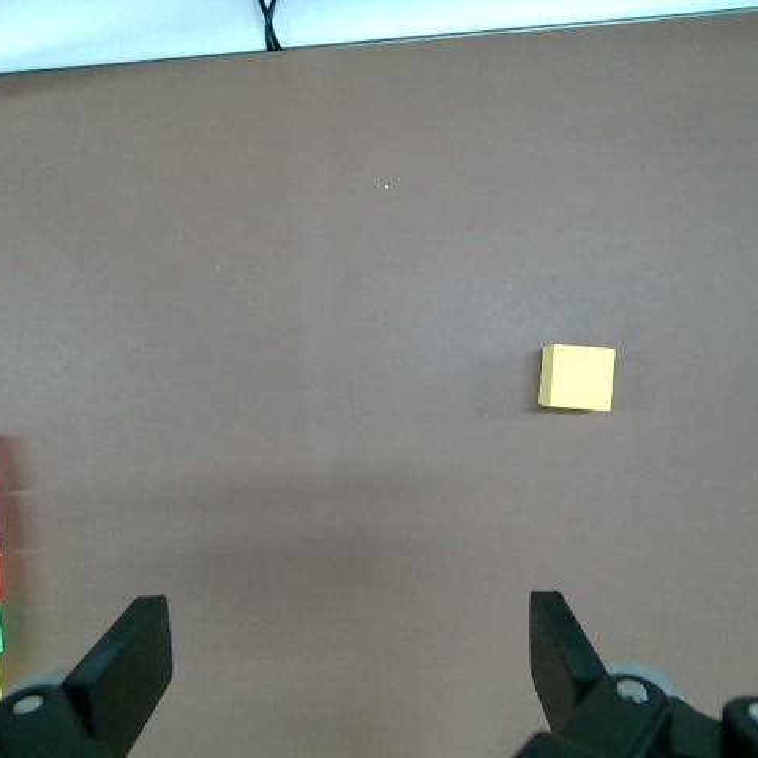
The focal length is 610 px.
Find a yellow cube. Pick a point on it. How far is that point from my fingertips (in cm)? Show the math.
Where the fingertips would meet: at (350, 604), depth ≈ 16.4 cm
Yellow cube: at (578, 375), depth ≈ 60.6 cm
Ahead = object depth - fingertip depth = 60.6 - 16.4 = 44.2 cm
Right of the fingertips ≈ 19.7 cm
Down from the fingertips ≈ -6.6 cm
Total distance = √(ahead² + right² + down²) = √(44.2² + 19.7² + (-6.6)²) = 48.8 cm
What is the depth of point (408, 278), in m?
0.674
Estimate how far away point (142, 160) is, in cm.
69.1
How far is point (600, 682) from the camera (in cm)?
11.1
